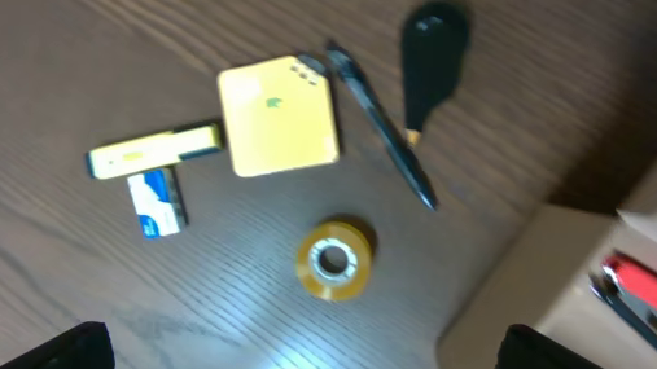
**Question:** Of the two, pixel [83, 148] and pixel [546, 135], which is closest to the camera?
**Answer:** Pixel [546, 135]

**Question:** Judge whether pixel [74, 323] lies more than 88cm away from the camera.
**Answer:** No

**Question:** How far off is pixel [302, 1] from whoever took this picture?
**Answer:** 31.4cm

